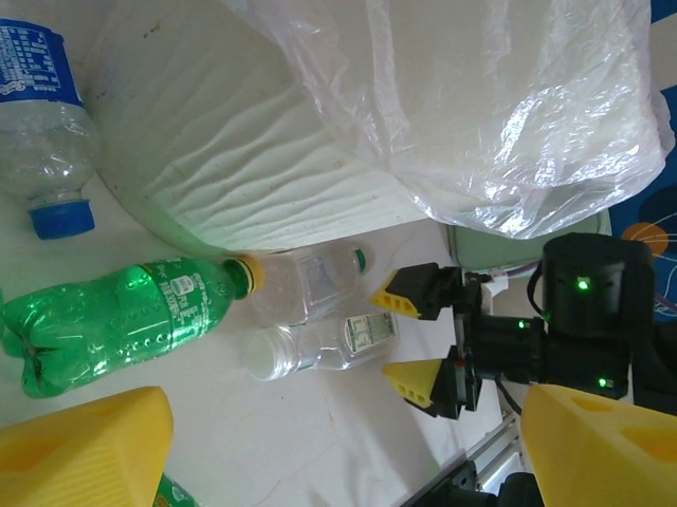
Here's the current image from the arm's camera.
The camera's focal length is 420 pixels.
Input: A curtain is raised over the photo from its bottom edge. Which of the blue cap seen at 65,219 or the green bottle seen at 76,333 gets covered first?
Output: the green bottle
Input: Which half of the picture would contain the blue cap seen at 65,219, right or left, after a flip that keeps the top and bottom edges where they are?
Output: right
